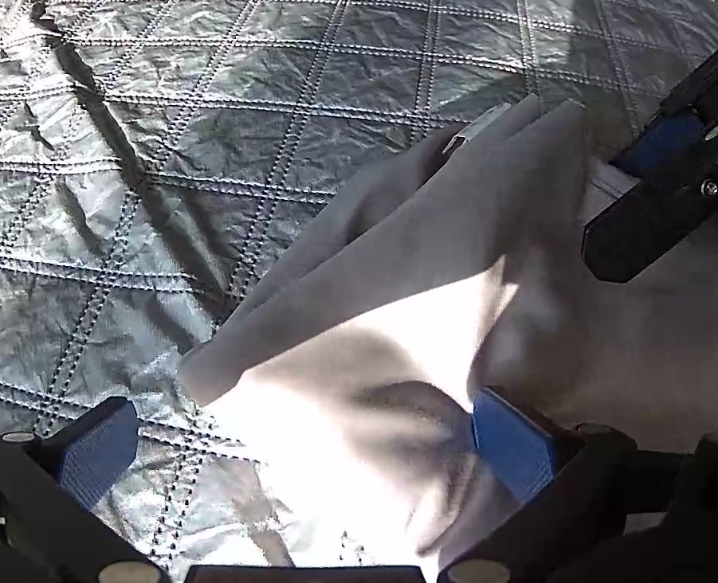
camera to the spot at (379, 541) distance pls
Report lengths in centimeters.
roughly 14.1 centimeters

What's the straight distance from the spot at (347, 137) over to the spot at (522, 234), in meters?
roughly 0.100 meters

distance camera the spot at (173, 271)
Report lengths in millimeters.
roughly 194 millimeters

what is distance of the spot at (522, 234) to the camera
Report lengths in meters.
roughly 0.162 meters

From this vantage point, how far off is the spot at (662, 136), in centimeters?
roughly 18.3 centimeters

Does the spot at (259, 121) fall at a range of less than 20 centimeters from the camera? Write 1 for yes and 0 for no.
0

